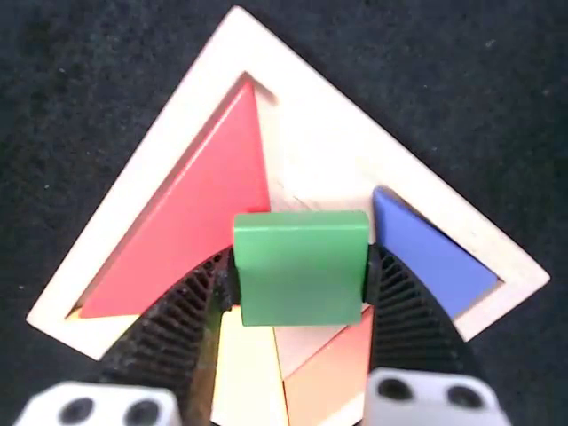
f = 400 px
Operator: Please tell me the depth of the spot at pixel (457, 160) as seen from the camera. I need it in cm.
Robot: 12.0 centimeters.
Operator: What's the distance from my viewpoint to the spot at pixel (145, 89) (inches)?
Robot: 4.4 inches.
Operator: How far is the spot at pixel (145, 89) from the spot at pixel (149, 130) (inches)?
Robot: 0.5 inches.
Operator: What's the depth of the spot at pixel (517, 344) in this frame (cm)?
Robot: 14.9 centimeters.
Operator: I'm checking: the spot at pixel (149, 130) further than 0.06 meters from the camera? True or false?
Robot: True.
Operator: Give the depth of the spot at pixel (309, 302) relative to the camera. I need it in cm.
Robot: 12.5 centimeters.
